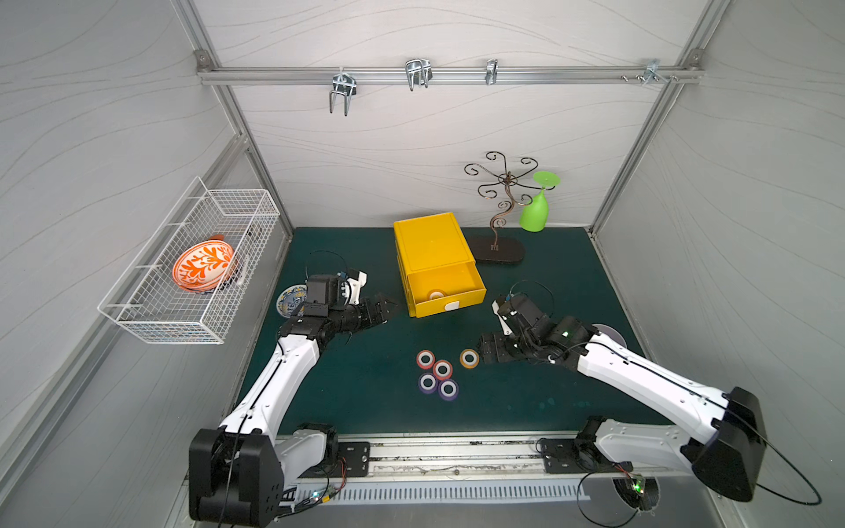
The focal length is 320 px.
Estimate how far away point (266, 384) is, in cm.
47.4
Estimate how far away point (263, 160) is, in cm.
103.5
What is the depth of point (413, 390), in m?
0.856
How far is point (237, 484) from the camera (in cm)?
38.9
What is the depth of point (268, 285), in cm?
113.2
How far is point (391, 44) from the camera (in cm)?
79.1
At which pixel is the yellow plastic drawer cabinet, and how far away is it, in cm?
(438, 267), 82.5 cm
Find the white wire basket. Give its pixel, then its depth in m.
(193, 277), 0.664 m
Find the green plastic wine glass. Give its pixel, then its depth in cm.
(533, 215), 97.3 cm
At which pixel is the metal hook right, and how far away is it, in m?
(651, 71), 0.784 m
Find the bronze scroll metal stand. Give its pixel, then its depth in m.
(495, 246), 1.162 m
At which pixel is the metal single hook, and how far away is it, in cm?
(491, 75), 79.6 cm
